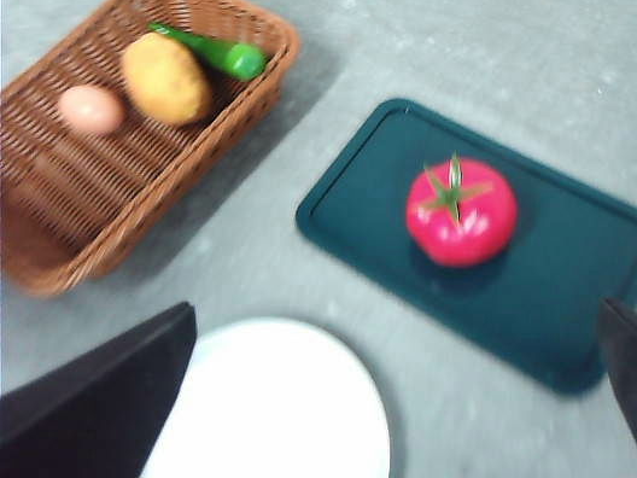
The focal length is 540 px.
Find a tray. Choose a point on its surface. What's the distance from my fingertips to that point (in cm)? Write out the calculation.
Where the fingertips would meet: at (400, 317), depth ≈ 12.3 cm
Tray: at (567, 297), depth ≈ 41.0 cm
Ahead = object depth − fingertip depth = 41.0 − 12.3 = 28.7 cm
Right of the fingertips ≈ 12.8 cm
Down from the fingertips ≈ 5.4 cm
Distance = √(ahead² + right² + down²) = √(28.7² + 12.8² + 5.4²) = 31.9 cm
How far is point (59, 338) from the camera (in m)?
0.43
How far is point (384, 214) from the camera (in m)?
0.45
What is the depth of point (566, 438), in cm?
37.0
